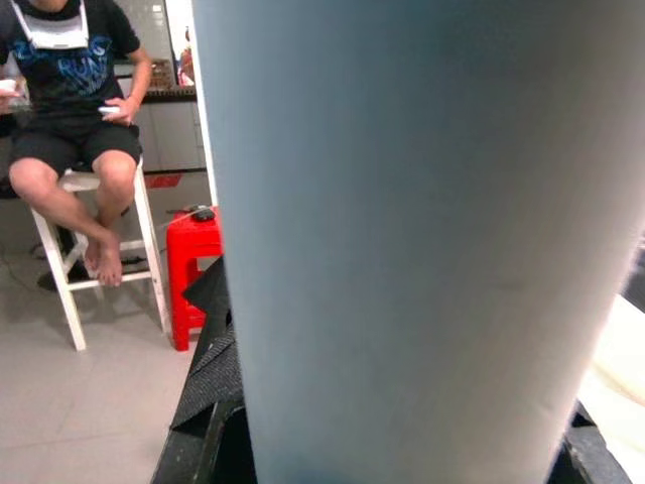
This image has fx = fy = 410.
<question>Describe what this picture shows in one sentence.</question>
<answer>A large, smooth grey surface fills most of the view up close, while on the left a barefoot person in dark clothes sits on a tall white stool near a red plastic stool.</answer>
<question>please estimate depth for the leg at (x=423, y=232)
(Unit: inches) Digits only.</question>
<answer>1.7</answer>
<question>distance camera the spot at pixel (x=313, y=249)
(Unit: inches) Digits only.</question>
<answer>1.9</answer>
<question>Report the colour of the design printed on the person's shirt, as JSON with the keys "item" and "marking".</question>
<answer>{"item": "shirt", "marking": "blue printed design"}</answer>
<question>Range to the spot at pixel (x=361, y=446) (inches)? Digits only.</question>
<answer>2.3</answer>
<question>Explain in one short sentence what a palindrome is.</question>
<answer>A palindrome is a word or phrase that reads the same forwards and backwards.</answer>
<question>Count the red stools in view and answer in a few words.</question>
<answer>One red stool.</answer>
